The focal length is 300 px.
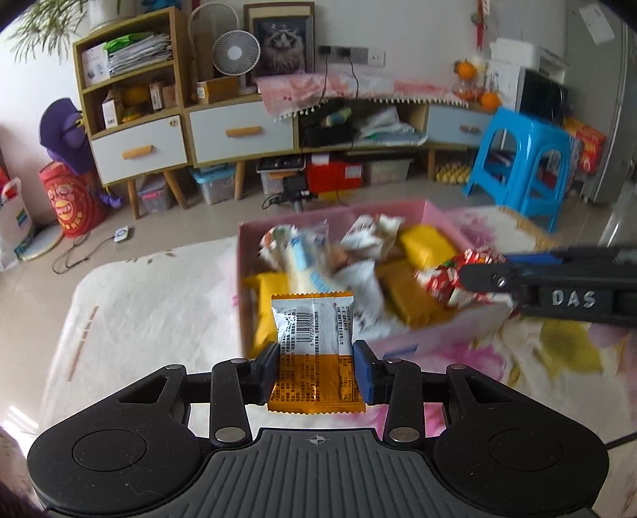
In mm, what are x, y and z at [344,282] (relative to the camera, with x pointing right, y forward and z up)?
(22, 260, -6)

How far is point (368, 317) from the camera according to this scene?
242 mm

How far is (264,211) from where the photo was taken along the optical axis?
107.9 centimetres

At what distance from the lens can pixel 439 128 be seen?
108.1 centimetres

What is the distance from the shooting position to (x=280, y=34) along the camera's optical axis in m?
0.904

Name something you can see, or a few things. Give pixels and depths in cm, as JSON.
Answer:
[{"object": "pink box", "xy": [402, 345], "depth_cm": 23.2}]

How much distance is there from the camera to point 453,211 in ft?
1.501

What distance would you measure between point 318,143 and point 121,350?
3.228 feet

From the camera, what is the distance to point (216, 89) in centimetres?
82.6

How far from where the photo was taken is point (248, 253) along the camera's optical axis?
34.6 centimetres

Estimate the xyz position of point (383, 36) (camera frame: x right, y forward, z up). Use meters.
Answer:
(0.291, 0.999, 1.087)

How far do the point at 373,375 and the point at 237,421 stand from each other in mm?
54

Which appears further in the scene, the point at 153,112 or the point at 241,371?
the point at 153,112

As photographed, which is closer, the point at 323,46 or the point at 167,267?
the point at 167,267

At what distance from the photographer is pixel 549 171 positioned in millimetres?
1274

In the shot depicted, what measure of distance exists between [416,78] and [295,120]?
716 millimetres

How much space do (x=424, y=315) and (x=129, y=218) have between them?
1255 millimetres

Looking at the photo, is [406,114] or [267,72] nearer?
[267,72]
